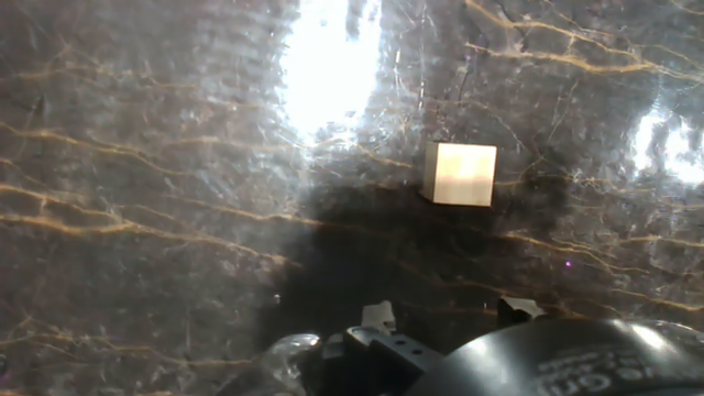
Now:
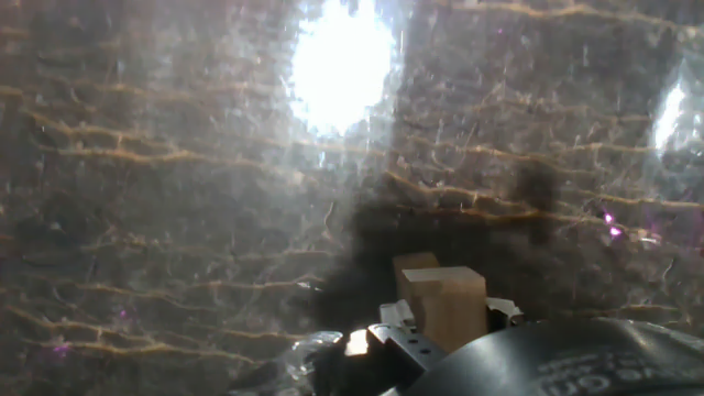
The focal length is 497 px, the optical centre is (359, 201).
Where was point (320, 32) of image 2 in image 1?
[321, 118]
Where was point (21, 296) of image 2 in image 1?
out of view
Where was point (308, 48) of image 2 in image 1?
[305, 138]
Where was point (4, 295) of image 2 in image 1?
out of view
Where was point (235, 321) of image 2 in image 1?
out of view
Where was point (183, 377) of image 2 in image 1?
out of view
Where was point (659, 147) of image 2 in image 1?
out of view
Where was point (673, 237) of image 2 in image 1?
out of view
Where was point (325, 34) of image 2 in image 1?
[326, 121]
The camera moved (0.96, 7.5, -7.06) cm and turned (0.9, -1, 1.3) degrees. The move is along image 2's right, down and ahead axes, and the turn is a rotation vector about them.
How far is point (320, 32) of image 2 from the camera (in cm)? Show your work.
In image 1: (321, 118)
Lens distortion: small
Corrected for the turn = (321, 118) rotated by (-0.9, 1, -1.3) degrees = (328, 127)
Shift in y = 127 - 32 = 95 px
Pixels from centre = 127 - 201 = -74 px
Depth = (focal length * move down - pixels from centre * move ahead) / shift = (497 * 7.5 - (-74) * (-7.06)) / 95 = (3727.5 - 522.44) / 95 = 3205.06 / 95 = 33.7 cm
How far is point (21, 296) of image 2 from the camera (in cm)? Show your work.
In image 1: out of view, so can't triangulate
Estimated depth ≈ 35.1 cm
